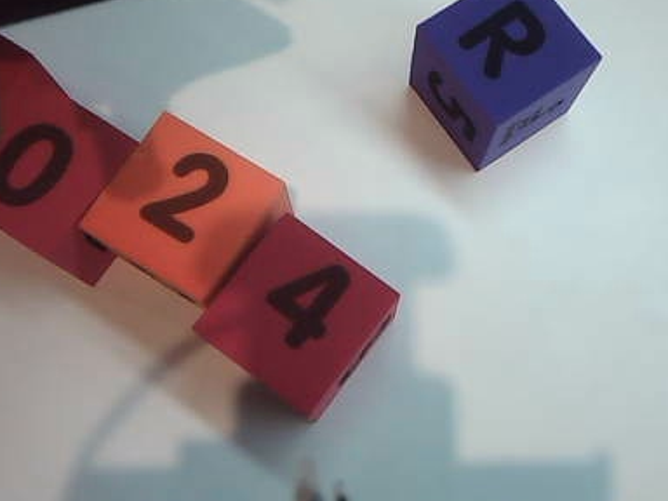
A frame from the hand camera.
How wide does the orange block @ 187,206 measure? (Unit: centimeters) ~5.2 cm
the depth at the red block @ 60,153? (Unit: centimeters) ~27.5 cm
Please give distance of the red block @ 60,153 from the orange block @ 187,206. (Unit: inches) ~1.9 in
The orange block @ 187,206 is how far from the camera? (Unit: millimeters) ~272 mm
